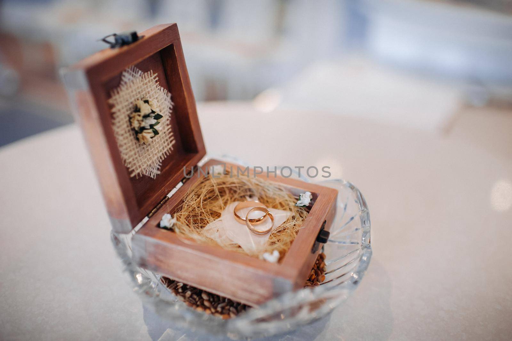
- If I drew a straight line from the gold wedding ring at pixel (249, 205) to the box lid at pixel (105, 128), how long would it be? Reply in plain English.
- Best guess: 10.5 centimetres.
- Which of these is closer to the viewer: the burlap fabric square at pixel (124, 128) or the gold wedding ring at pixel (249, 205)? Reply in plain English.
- That would be the burlap fabric square.
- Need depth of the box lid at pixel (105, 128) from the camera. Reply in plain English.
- Maybe 25.1 centimetres.
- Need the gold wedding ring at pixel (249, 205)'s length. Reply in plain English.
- It's about 2.1 centimetres long.
